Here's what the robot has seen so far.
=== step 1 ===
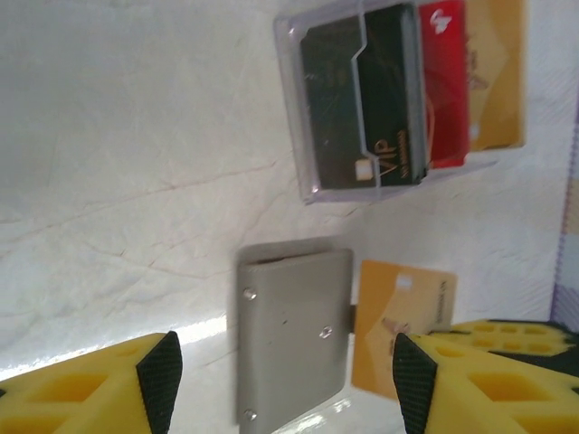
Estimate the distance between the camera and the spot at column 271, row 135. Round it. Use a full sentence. From where the picture was taken, the spot at column 271, row 135 is about 20 cm away.
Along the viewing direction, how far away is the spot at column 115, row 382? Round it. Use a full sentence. From the viewpoint of this photo, the spot at column 115, row 382 is 6 cm away.
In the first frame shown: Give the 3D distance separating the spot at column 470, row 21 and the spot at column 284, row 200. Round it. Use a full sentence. Measured point to point, the spot at column 470, row 21 and the spot at column 284, row 200 are 15 cm apart.
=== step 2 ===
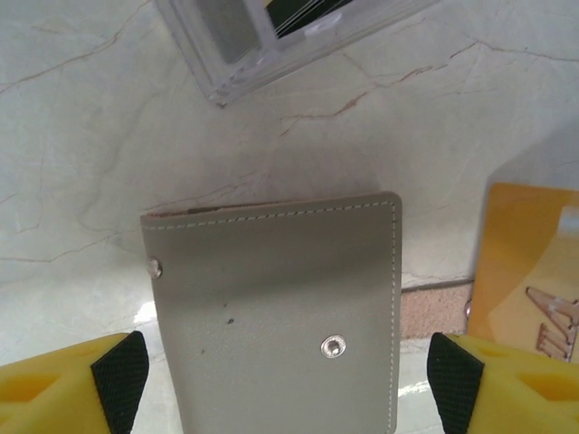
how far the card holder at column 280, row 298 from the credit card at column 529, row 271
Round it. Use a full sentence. The Euclidean distance from the card holder at column 280, row 298 to the credit card at column 529, row 271 measures 9 cm.
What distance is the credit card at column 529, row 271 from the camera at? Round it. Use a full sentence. The picture puts the credit card at column 529, row 271 at a depth of 12 cm.
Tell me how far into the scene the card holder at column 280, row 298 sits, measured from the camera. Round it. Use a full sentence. The card holder at column 280, row 298 has a depth from the camera of 12 cm.
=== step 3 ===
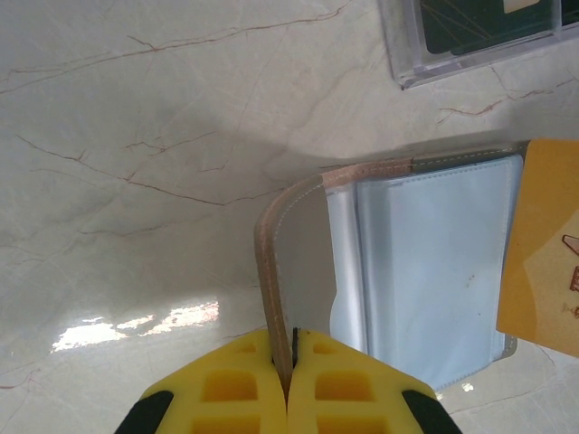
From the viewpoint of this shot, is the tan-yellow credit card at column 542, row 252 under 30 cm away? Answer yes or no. Yes
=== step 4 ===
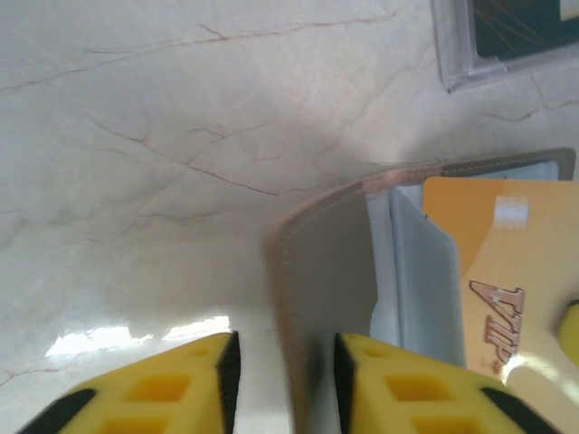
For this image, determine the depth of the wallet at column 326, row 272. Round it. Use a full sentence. The picture puts the wallet at column 326, row 272 at a depth of 11 cm.
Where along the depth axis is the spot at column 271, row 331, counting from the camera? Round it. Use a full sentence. The depth of the spot at column 271, row 331 is 13 cm.
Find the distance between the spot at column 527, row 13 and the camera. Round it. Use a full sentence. Looking through the camera, the spot at column 527, row 13 is about 11 cm away.
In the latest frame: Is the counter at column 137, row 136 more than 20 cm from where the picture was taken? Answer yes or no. No
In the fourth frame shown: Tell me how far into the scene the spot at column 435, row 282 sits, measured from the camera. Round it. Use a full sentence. In camera coordinates, the spot at column 435, row 282 has a depth of 12 cm.
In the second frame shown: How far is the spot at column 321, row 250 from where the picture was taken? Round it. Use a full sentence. The depth of the spot at column 321, row 250 is 11 cm.
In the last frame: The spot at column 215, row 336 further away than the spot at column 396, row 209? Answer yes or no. No
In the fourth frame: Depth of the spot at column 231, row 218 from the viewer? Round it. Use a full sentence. Seen from the camera, the spot at column 231, row 218 lies at a depth of 12 cm.
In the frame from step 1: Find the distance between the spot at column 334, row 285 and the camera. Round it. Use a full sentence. The spot at column 334, row 285 has a depth from the camera of 23 cm.
